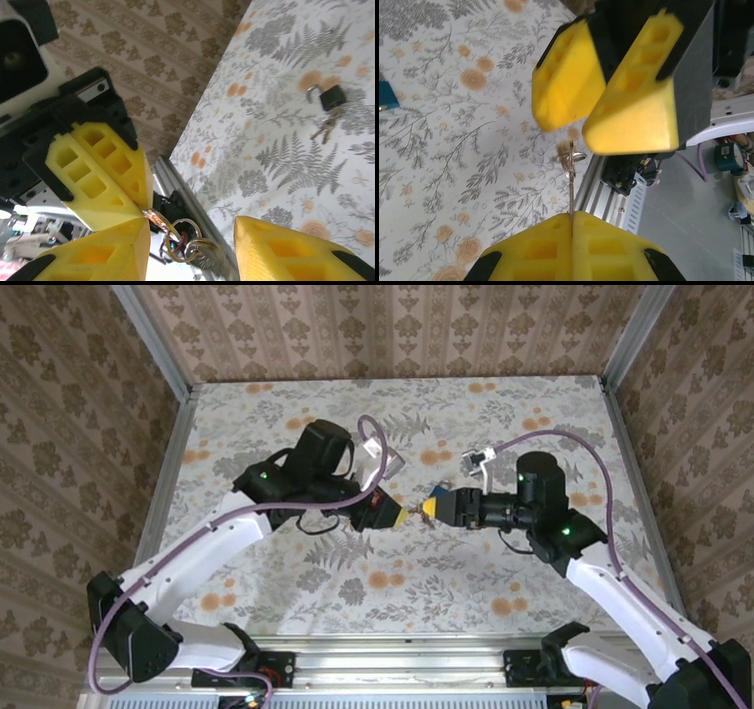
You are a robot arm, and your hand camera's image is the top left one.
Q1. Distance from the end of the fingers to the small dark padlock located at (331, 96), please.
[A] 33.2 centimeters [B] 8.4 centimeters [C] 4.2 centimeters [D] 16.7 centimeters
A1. A

